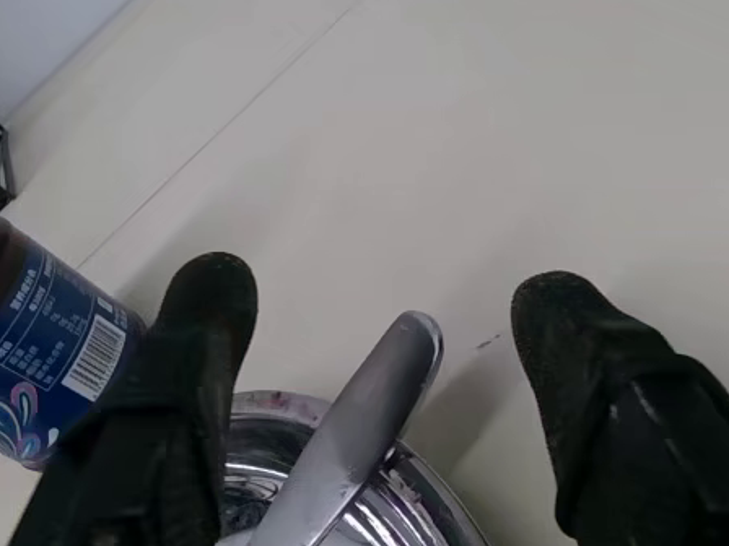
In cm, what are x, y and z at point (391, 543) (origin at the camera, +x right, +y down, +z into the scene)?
(0.5, 4.8, 11.6)

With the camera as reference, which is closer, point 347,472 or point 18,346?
point 347,472

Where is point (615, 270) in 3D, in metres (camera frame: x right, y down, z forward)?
(0.051, -0.001, 0.134)

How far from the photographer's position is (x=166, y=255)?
248 mm

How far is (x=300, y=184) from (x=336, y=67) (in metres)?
0.07

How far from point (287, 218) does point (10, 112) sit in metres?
0.53

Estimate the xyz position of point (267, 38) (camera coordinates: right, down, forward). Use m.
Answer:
(-0.050, -0.122, 0.326)

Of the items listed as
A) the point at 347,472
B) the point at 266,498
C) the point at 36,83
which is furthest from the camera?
the point at 36,83

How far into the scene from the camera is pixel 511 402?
0.423 ft

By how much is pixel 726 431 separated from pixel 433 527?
5.9 cm

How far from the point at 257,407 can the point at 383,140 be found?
103 mm

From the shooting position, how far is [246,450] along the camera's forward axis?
0.14 meters

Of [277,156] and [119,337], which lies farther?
[277,156]

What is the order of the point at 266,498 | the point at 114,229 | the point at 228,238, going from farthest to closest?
1. the point at 114,229
2. the point at 228,238
3. the point at 266,498

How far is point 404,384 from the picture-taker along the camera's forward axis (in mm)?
111

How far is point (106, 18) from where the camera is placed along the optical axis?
60.5cm

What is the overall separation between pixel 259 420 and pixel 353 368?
26 mm

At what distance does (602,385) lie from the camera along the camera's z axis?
7.6 centimetres

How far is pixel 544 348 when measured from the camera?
0.10 m

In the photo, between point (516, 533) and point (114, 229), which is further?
point (114, 229)

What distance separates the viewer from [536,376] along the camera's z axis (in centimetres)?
10.3

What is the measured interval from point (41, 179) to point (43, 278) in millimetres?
259

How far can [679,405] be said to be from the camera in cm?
7.0
